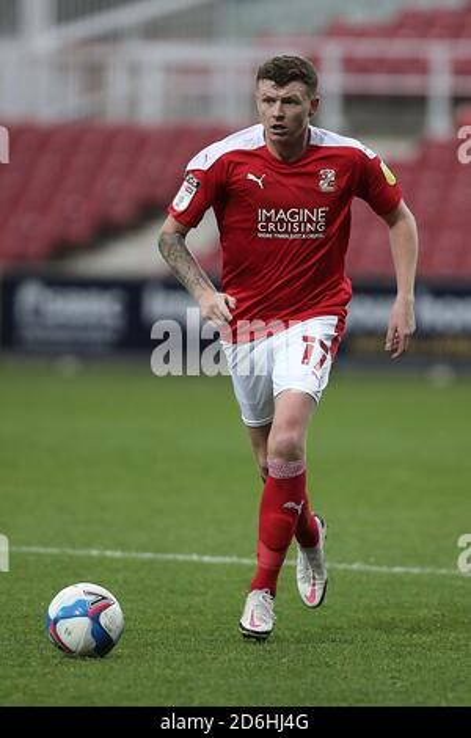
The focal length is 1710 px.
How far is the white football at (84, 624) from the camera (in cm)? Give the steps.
Edge pixels: (45, 619), (124, 619)
Actual size ≈ 28.4 cm
Size in pixels = 124 − 45 = 79 px
Depth = focal length × actual size ÷ size in pixels = 1710 × 28.4 ÷ 79 = 614.7 cm
